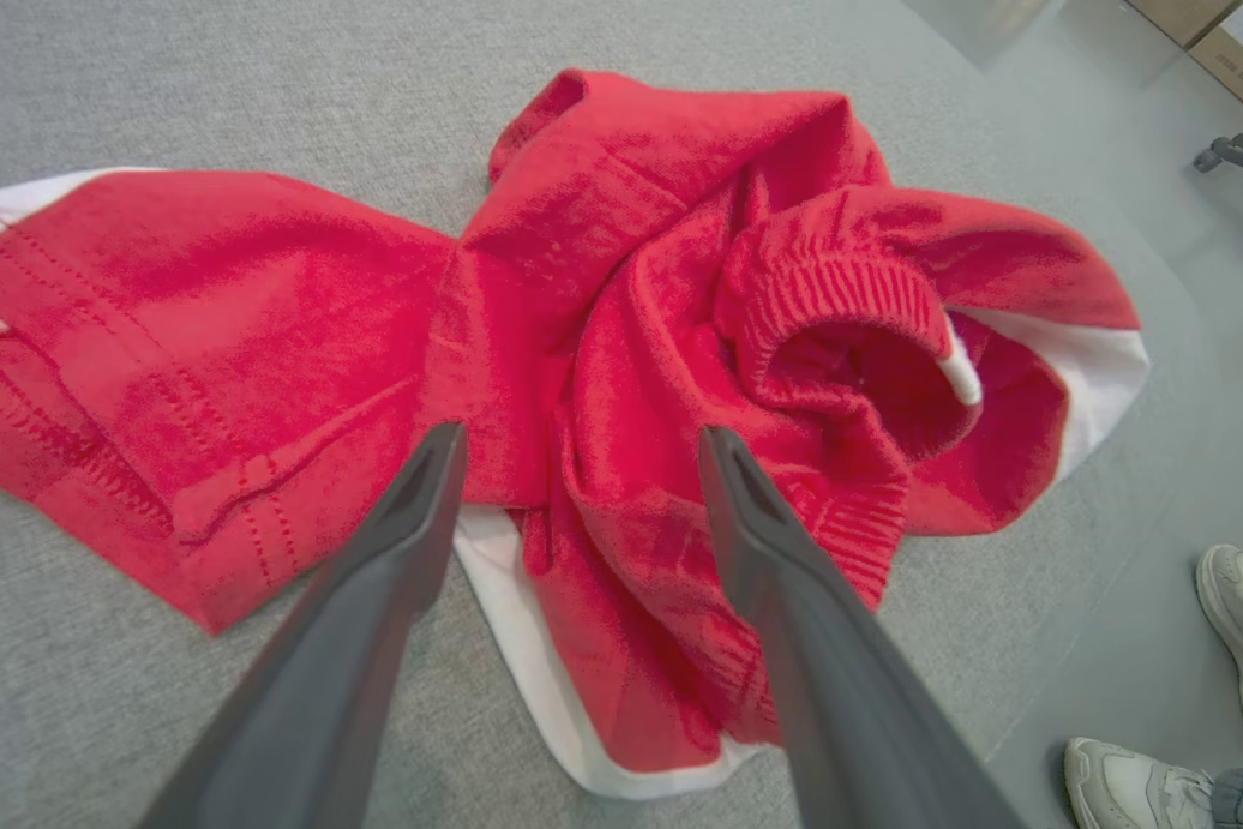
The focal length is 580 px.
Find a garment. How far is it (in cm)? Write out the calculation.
Position in the image: (186, 343)
Endpoints: (482, 207), (603, 792)
Apparent size = √((603 - 482)² + (792 - 207)²) = 597 px
Actual size ≈ 13.4 cm
Distance from the camera = focal length · actual size / apparent size = 580 · 13.4 / 597 = 13.0 cm
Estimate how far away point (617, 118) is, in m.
0.12
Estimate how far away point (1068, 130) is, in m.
1.45
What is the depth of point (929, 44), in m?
0.42
